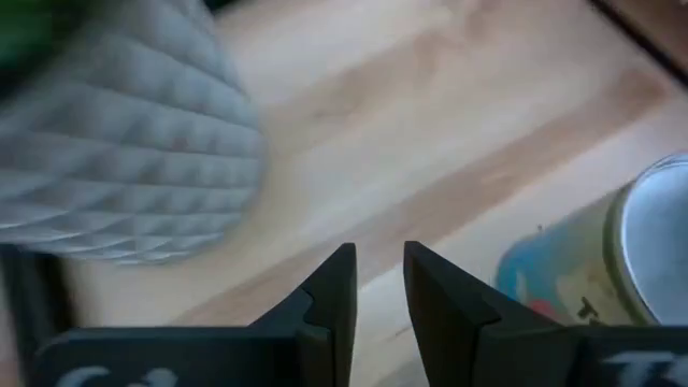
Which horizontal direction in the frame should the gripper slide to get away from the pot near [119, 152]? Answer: Right
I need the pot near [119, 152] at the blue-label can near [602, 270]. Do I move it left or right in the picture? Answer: Right
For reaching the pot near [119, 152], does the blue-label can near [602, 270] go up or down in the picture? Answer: Up
